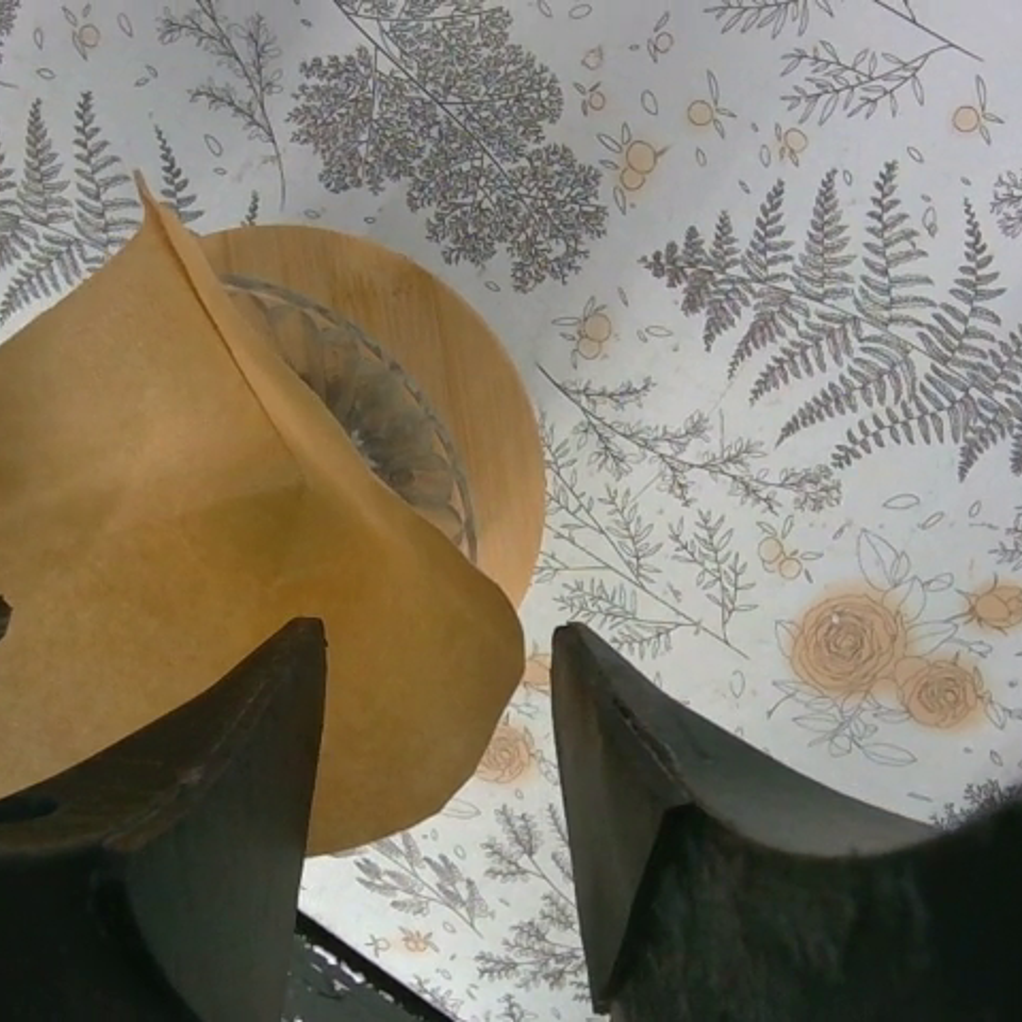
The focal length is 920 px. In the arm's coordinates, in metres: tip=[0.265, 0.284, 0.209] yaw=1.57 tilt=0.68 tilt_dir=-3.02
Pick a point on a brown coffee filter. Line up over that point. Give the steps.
Brown coffee filter: at (116, 477)
Going straight down, the gripper lands at: (435, 634)
Gap right in the image ≈ -0.057 m
Gap up in the image ≈ 0.024 m
Image right, in the arm's axes = (cos(yaw), sin(yaw)) = (cos(1.57), sin(1.57)) = (0.001, 1.000)
Image up, in the arm's axes = (-sin(yaw), cos(yaw)) = (-1.000, 0.001)
Move = gap right * image right + gap up * image up = -0.057 * (0.001, 1.000) + 0.024 * (-1.000, 0.001) = (-0.024, -0.057) m
Goal = tip + move = (0.265, 0.284) + (-0.024, -0.057) = (0.241, 0.227) m
Distance to move = sqrt((-0.024)^2 + (-0.057)^2) = 0.062 m
Lined up before moving (within 0.02 m)? 0.062 >= 0.02, so no
